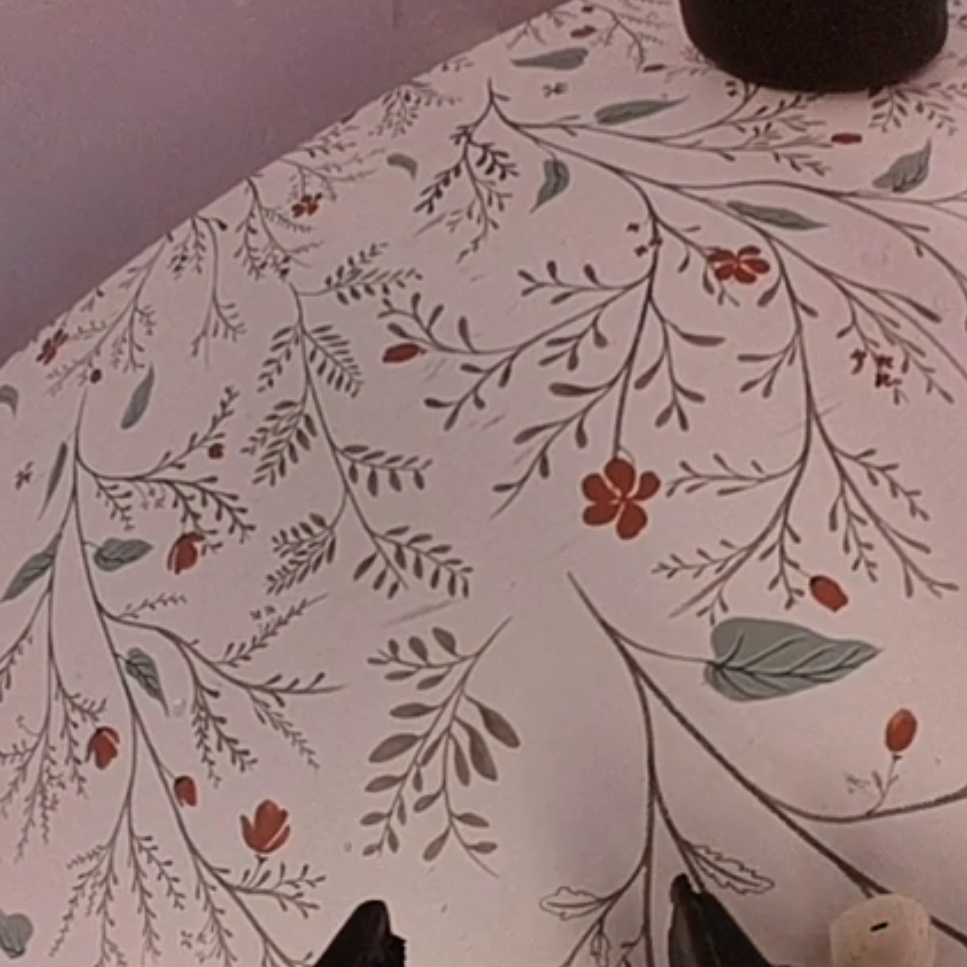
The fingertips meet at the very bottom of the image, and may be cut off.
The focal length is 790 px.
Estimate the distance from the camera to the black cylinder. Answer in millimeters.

The camera is 206 millimeters from the black cylinder.

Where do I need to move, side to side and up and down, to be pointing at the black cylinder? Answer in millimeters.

80 millimeters right and 142 millimeters up should do it.

